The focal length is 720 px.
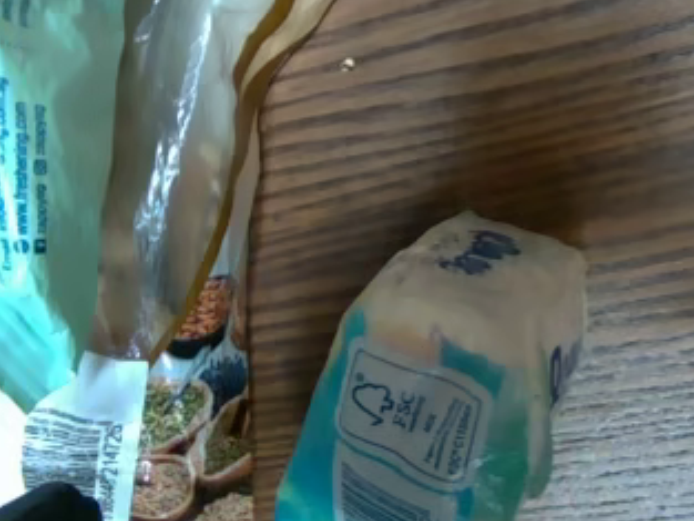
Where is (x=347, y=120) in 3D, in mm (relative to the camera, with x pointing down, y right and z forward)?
(-24, 0, 125)

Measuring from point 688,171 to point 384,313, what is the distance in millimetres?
62

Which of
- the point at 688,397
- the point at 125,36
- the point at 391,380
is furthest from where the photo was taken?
the point at 688,397

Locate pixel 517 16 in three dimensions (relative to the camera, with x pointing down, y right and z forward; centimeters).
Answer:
(-3.8, 2.7, 11.2)

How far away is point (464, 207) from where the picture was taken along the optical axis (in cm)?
12.3

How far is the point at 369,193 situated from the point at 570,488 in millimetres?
68

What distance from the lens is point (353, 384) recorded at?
0.269 ft

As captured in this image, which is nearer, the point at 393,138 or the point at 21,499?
the point at 21,499

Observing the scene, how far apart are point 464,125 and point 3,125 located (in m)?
0.068

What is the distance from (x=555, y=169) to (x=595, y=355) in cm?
3.4

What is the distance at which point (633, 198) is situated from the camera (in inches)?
4.52

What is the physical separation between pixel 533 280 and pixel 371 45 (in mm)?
52

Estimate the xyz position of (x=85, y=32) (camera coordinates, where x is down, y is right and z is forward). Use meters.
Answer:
(-0.028, -0.032, 0.092)

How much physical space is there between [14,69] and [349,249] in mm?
64

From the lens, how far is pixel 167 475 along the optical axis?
0.413 feet

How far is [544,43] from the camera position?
112mm

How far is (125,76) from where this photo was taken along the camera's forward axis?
10.3 cm

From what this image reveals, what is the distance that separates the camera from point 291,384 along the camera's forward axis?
14.3cm

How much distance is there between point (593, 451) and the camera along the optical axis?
129mm

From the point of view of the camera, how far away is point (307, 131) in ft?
0.418

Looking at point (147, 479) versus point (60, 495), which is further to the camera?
point (147, 479)

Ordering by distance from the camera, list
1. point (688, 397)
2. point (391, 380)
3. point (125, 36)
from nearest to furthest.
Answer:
point (391, 380), point (125, 36), point (688, 397)
